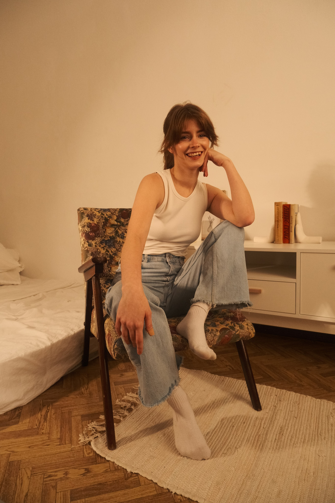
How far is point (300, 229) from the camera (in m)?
1.624
